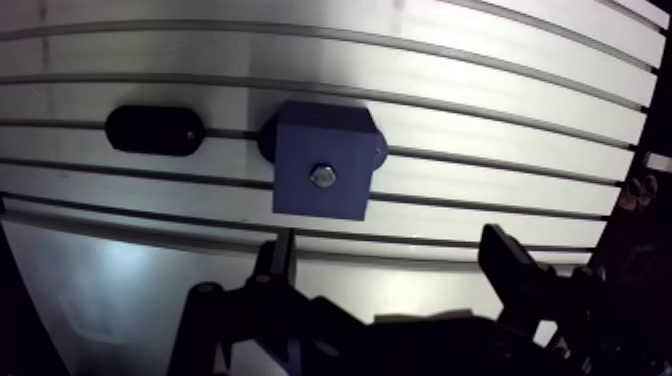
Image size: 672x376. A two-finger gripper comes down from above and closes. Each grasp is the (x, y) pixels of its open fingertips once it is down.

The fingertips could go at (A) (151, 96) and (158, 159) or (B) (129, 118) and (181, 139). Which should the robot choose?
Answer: A

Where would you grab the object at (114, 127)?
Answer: [[153, 95], [156, 160]]

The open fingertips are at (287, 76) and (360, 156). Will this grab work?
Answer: No

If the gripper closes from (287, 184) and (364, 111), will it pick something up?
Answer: No

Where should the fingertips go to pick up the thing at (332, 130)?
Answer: [[268, 155], [377, 164]]

